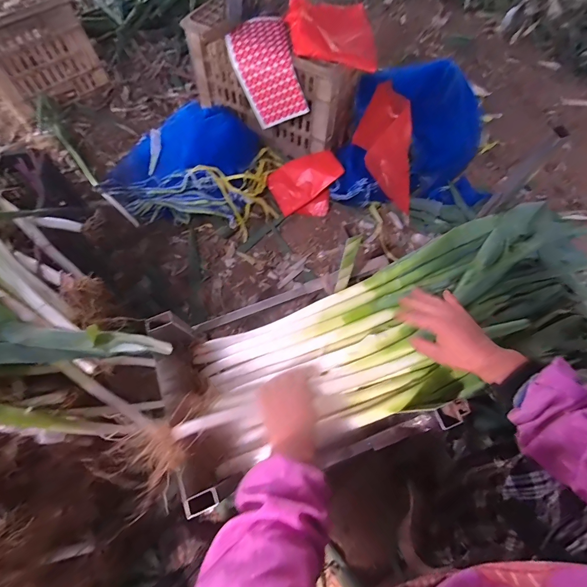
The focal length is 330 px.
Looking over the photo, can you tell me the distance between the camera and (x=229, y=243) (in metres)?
0.966

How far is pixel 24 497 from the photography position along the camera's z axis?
500 millimetres

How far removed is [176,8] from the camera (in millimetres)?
1366

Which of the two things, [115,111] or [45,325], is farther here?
[115,111]

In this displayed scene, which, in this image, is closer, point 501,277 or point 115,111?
point 501,277

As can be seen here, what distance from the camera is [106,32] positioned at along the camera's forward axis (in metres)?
1.323

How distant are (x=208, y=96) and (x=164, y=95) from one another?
0.850 ft

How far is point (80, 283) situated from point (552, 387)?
2.339ft

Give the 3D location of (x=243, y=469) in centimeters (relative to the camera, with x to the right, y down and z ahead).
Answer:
(-8.4, 29.5, 55.4)

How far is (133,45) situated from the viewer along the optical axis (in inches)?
51.04

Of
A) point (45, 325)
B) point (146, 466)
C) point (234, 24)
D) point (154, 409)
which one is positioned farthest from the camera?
point (234, 24)

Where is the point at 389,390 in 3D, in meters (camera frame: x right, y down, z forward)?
(0.171, 0.171, 0.580)

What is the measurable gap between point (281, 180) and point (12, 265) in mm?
696

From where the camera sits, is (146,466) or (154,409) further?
(154,409)

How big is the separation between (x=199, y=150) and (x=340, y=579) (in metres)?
1.114

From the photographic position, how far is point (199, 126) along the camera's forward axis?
3.307 feet

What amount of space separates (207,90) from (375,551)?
1319 mm

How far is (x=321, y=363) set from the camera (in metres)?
0.582

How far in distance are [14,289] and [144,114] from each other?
0.885 metres

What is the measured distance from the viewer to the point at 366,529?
70.2 centimetres

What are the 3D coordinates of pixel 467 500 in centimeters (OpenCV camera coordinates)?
(29.6, 35.1, 55.7)

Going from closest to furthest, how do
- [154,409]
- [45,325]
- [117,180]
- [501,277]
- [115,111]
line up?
1. [45,325]
2. [501,277]
3. [154,409]
4. [117,180]
5. [115,111]

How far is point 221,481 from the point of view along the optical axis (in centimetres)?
54.5
